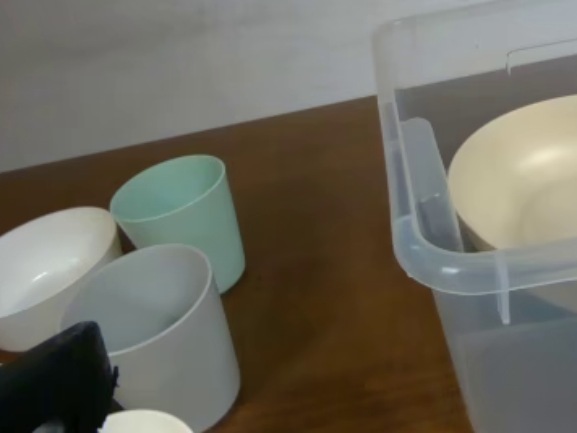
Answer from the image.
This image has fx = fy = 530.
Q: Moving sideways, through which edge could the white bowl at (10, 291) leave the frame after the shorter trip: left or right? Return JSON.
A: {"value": "left"}
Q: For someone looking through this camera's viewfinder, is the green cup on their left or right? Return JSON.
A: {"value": "left"}
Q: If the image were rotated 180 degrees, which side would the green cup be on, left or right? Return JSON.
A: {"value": "right"}
